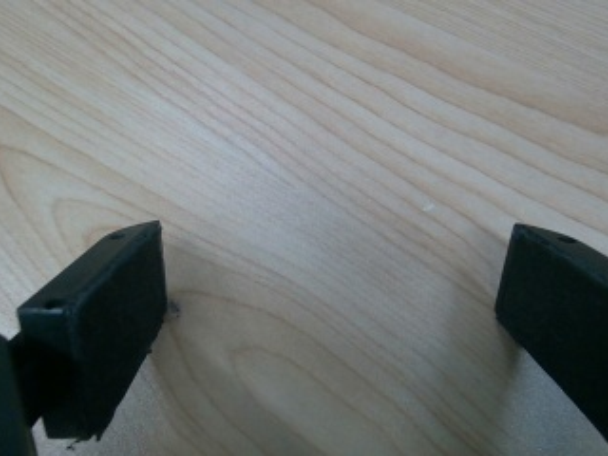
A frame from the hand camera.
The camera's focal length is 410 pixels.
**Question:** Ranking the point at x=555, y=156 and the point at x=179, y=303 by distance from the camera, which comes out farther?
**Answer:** The point at x=555, y=156 is the more distant one.

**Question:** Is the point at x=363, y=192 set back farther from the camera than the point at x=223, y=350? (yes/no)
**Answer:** yes

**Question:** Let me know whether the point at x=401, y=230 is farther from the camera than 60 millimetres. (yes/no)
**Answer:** yes

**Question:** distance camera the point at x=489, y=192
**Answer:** Its depth is about 119 millimetres.

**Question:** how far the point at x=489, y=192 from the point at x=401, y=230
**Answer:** 29 millimetres

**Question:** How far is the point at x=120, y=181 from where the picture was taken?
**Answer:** It's about 118 millimetres away.

